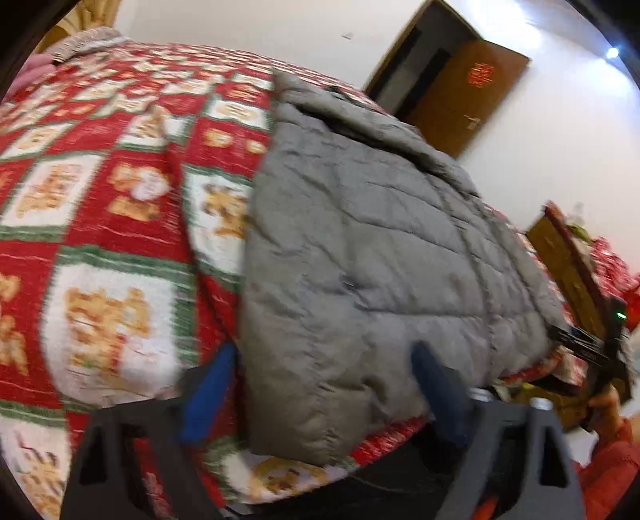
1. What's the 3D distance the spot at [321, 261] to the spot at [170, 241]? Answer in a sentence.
Between the spot at [321, 261] and the spot at [170, 241], the distance is 86 millimetres.
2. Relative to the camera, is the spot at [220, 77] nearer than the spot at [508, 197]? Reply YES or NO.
YES
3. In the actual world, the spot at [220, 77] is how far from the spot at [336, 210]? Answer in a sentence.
The straight-line distance between the spot at [220, 77] and the spot at [336, 210] is 402 millimetres.
